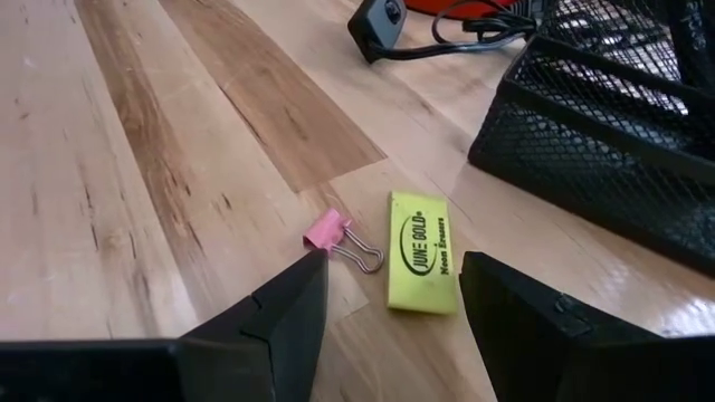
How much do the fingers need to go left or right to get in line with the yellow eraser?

right 7 mm

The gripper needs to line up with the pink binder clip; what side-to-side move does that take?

left 24 mm

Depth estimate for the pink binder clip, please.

120 mm

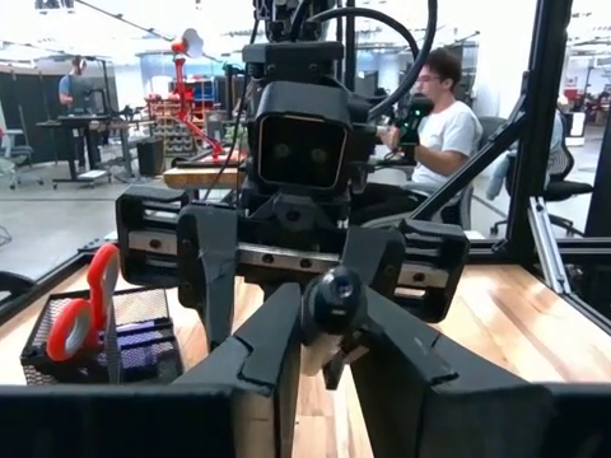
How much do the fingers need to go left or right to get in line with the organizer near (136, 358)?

left 164 mm

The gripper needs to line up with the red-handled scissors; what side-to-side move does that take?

left 145 mm

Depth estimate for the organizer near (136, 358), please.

410 mm

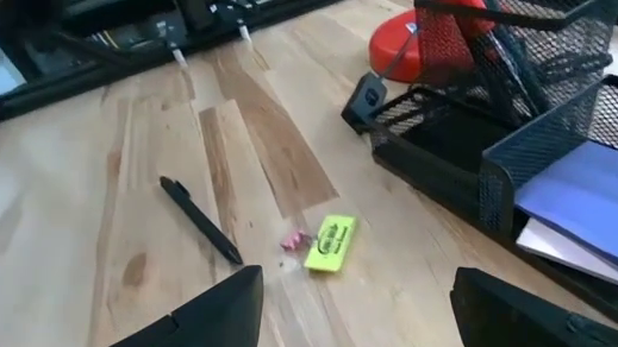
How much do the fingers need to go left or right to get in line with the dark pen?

left 142 mm

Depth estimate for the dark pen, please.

332 mm

